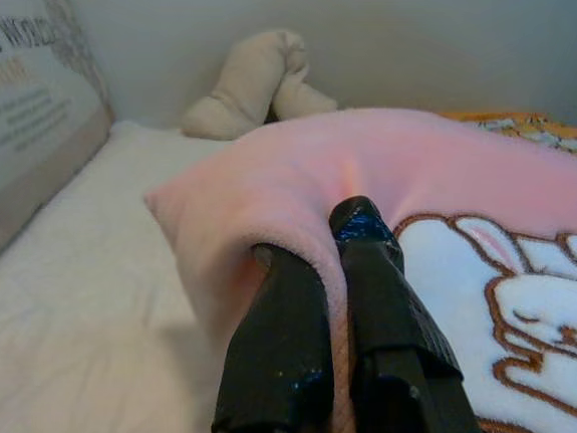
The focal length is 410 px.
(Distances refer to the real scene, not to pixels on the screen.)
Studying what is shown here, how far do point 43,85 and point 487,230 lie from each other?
0.936 metres

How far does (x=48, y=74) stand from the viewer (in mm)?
867

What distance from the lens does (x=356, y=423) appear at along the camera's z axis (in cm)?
6.4

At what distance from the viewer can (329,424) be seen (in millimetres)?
63

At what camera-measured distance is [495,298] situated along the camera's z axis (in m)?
0.112

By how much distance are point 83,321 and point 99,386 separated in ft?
0.339

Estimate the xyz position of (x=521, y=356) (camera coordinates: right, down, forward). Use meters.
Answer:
(0.056, 0.033, 0.097)

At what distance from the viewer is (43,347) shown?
432 mm

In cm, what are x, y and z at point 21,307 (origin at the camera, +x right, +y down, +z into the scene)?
(-31.6, 10.8, 48.4)

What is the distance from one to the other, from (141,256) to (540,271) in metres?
0.562

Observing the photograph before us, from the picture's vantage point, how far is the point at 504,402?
0.085m

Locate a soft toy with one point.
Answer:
(254,83)

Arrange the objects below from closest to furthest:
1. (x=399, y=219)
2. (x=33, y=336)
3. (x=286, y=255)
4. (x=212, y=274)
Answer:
(x=286, y=255), (x=212, y=274), (x=399, y=219), (x=33, y=336)

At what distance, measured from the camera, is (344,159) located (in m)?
0.134

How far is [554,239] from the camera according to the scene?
133mm

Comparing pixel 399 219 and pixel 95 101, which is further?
pixel 95 101

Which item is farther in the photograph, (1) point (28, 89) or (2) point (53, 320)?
(1) point (28, 89)

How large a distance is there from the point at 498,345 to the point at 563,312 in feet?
0.095
